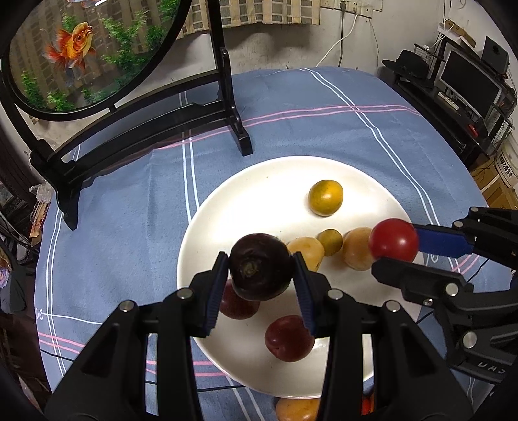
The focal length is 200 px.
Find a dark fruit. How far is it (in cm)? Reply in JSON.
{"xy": [261, 270], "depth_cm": 10.7}
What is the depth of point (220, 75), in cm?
23.1
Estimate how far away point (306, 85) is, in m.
0.35
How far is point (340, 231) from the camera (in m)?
0.21
